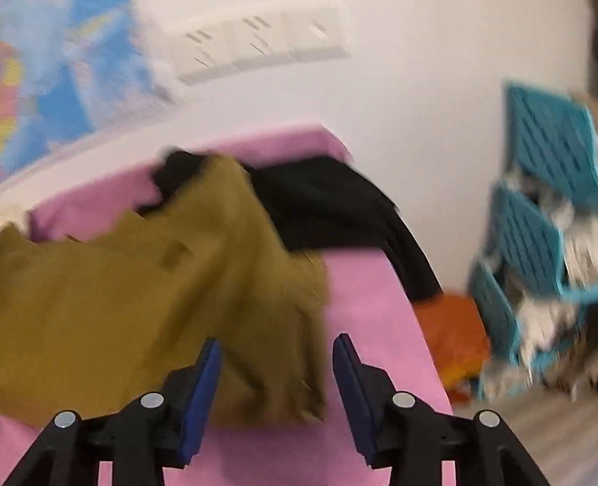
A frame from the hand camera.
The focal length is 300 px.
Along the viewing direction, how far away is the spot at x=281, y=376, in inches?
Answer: 7
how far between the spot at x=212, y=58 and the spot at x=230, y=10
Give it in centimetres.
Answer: 8
